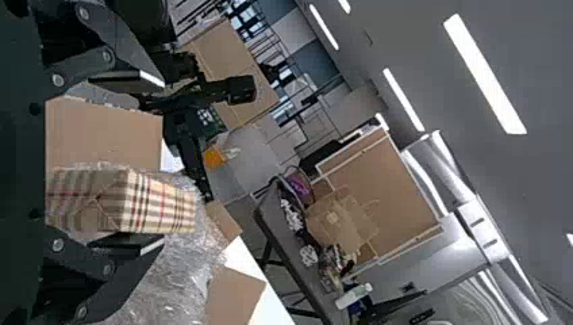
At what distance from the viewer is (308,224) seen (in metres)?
1.705

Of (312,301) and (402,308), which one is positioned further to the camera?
(402,308)

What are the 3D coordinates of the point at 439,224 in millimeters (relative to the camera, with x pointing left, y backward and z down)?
(-1754, -3443, 742)

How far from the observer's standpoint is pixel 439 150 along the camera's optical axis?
4322 mm

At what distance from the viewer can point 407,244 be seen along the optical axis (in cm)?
348.3

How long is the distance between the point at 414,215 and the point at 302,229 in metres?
2.402

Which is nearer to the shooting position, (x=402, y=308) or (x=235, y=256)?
(x=235, y=256)

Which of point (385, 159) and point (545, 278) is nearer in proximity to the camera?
point (385, 159)

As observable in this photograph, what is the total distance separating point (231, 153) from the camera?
3190mm

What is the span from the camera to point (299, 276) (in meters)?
1.226

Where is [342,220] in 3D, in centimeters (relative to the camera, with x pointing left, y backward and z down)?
(-30.8, -175.6, 35.2)

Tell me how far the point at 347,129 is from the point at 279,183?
496.1 centimetres

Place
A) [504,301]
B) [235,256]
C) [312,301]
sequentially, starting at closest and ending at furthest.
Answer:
[235,256], [312,301], [504,301]

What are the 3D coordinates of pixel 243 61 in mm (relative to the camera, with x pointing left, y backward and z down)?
(466, -2892, -981)

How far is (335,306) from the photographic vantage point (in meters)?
1.416

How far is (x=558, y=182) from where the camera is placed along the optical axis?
2764 millimetres

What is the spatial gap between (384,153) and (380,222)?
82.0 cm

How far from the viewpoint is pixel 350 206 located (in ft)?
5.746

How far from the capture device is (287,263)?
4.023 ft

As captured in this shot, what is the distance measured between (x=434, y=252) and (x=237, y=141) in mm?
4061

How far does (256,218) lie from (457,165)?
397.2 centimetres

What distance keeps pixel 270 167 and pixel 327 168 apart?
25.90 inches

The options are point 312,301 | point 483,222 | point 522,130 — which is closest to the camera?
point 312,301
